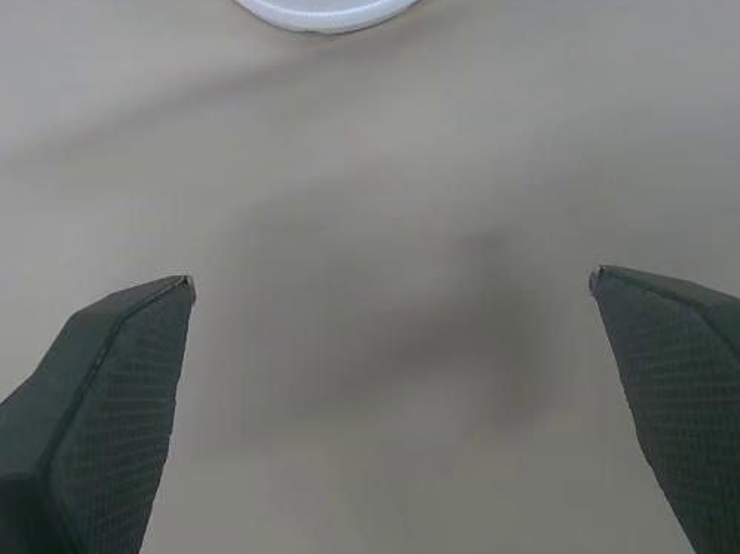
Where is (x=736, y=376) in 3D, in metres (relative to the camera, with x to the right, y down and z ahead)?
(0.041, 0.011, 0.066)

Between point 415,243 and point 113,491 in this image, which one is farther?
point 415,243

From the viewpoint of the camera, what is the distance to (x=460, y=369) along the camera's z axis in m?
0.123

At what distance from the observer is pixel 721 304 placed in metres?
0.075

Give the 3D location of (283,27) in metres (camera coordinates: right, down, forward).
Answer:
(-0.023, -0.067, 0.154)

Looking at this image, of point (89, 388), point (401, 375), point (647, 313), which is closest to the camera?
point (89, 388)

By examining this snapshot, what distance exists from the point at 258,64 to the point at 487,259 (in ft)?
0.262

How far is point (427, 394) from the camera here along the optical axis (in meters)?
0.119

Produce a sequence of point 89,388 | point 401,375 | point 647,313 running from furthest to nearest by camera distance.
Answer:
point 401,375 → point 647,313 → point 89,388

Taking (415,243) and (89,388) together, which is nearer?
(89,388)

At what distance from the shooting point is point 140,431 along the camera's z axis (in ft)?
0.242

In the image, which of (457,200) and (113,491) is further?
(457,200)

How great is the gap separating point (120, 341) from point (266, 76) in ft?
0.339

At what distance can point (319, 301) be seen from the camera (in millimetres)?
129

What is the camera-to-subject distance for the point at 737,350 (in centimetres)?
6.7

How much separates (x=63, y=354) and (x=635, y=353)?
79 mm

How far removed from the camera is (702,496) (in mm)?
74

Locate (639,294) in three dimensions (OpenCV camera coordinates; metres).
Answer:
(0.040, 0.003, 0.088)

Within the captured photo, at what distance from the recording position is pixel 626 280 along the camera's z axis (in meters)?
0.093

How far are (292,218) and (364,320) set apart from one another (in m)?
0.031

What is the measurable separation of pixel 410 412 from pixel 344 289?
3.1 cm

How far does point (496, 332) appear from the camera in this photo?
0.127 metres
